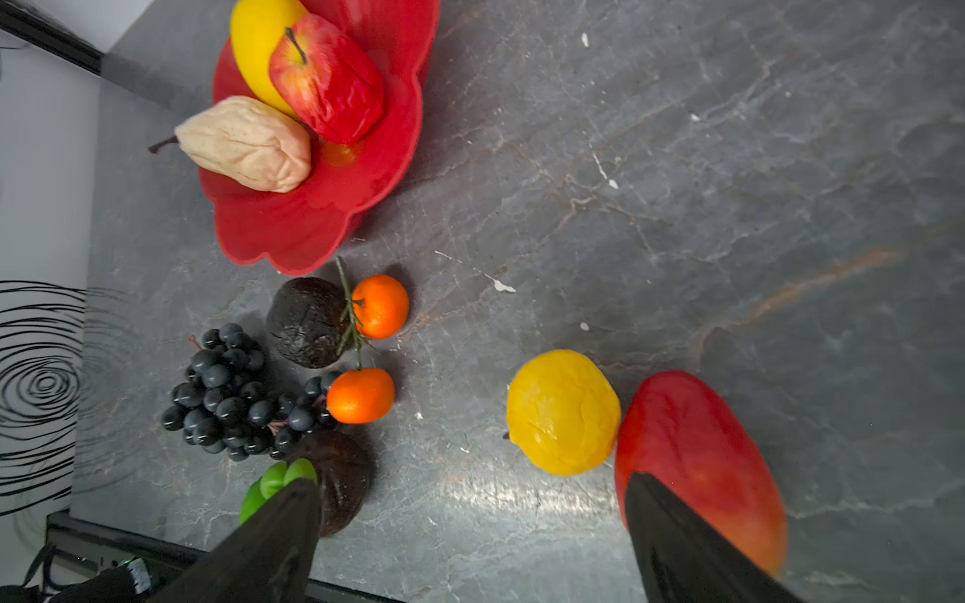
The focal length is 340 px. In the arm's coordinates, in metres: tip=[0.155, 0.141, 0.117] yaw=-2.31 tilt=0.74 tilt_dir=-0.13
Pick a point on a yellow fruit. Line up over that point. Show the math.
Yellow fruit: pixel (563, 412)
Going straight down, the gripper lands at: (534, 436)
Offset right in the image: about 0.013 m
Offset up in the image: about 0.009 m
Image right, in the arm's axes = (cos(yaw), sin(yaw)) = (cos(-2.31), sin(-2.31)) = (-0.674, -0.739)
Image up, in the arm's axes = (-sin(yaw), cos(yaw)) = (0.739, -0.674)
Move = offset right * image right + offset up * image up = 0.013 * (-0.674, -0.739) + 0.009 * (0.739, -0.674) = (-0.002, -0.016) m
New position = tip + move = (0.155, 0.141) + (-0.002, -0.016) = (0.153, 0.125) m
Distance to move = sqrt((-0.002)^2 + (-0.016)^2) = 0.016 m
Lined up before the move (within 0.02 m)? 0.016 < 0.02, so yes
